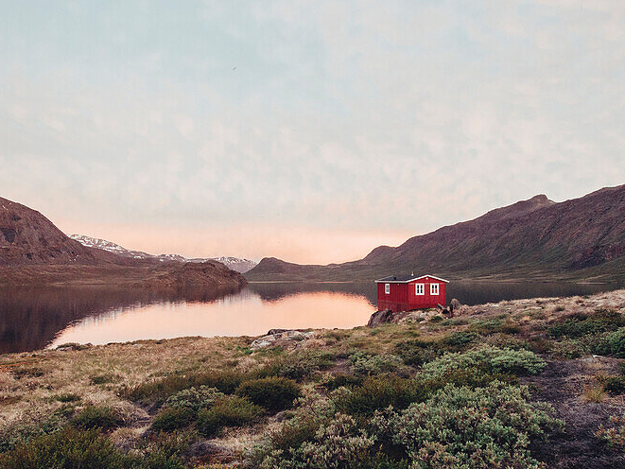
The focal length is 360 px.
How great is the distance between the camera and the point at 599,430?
4.83 meters

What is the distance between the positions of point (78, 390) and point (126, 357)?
10667 millimetres

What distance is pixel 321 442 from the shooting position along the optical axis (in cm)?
516

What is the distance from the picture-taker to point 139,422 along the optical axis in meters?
7.90

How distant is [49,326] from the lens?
46935 millimetres

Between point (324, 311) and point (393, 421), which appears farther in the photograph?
point (324, 311)

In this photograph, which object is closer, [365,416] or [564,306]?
[365,416]

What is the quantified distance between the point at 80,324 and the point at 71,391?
1890 inches

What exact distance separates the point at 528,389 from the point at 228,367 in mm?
11464

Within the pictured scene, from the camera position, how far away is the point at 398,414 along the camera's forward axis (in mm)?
5808

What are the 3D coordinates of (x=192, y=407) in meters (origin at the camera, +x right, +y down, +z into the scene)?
(-3.05, 4.40, 8.30)

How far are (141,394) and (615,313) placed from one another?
666 inches

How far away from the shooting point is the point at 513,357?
30.0 ft

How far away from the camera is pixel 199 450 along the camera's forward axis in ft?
20.3

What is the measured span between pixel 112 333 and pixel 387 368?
45.2m

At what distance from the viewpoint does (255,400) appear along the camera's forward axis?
8.78 metres

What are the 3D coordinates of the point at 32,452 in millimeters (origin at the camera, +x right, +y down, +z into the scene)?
(-4009, 3144, 4402)

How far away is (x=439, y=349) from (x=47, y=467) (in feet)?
38.9

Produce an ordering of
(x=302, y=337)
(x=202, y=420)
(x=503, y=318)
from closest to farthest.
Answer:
(x=202, y=420) → (x=503, y=318) → (x=302, y=337)

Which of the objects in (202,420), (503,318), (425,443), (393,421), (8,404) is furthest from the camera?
(503,318)

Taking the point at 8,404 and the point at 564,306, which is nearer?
the point at 8,404

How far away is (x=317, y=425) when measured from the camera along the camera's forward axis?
560cm

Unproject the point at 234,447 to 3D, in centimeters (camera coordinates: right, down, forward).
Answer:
(-153, 414, 633)
